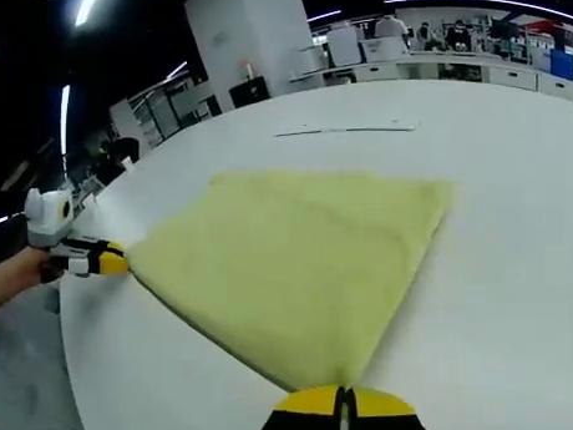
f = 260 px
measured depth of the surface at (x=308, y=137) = 48 centimeters
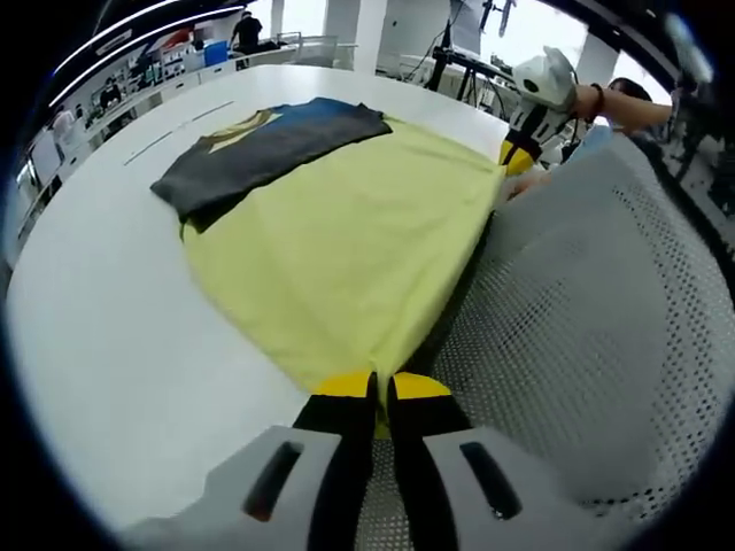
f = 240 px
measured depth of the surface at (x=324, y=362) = 13 centimeters
